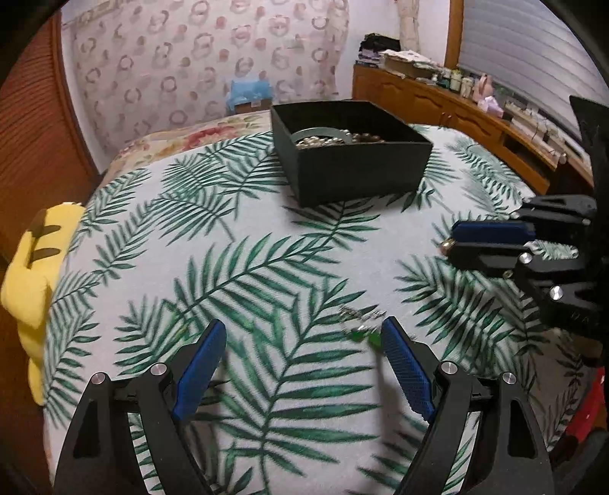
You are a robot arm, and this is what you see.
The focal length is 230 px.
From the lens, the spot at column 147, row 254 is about 17 cm away.
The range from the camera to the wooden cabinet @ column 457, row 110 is 96 cm.
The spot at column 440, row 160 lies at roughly 26 cm from the camera.
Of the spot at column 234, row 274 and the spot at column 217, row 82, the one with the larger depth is the spot at column 217, row 82.
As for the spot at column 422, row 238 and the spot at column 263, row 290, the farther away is the spot at column 422, row 238.
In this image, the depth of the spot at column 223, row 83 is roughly 144 cm.
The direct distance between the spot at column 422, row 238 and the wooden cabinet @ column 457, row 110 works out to 142 cm.
